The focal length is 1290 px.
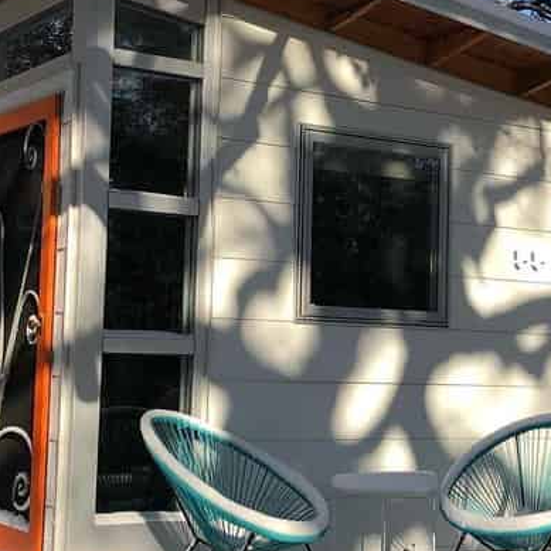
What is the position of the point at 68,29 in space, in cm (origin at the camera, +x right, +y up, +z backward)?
(-84, 100, -526)

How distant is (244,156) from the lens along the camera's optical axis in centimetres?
549

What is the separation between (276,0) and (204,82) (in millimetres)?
529

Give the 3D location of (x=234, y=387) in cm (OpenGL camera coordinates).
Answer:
(-17, -47, -541)

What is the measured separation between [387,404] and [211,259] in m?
1.14

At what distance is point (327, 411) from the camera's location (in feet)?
18.7

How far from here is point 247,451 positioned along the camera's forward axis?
5.17m

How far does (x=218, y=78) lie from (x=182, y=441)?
1517 mm

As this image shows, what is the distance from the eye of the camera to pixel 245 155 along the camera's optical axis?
5.49 meters

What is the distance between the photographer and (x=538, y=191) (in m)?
6.46

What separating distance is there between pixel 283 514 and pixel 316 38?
2.10m

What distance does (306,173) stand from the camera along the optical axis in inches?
223

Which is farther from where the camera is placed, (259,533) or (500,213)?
(500,213)

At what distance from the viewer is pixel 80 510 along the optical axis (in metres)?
4.95

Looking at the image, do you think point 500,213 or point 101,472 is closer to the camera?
point 101,472

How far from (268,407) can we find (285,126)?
1223 mm

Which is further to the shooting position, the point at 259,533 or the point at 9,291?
the point at 9,291

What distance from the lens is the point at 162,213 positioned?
526 centimetres

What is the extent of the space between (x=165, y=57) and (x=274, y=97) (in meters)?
0.56

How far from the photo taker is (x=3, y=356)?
17.9ft

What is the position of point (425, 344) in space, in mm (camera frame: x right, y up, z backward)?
(702, -324, -6001)
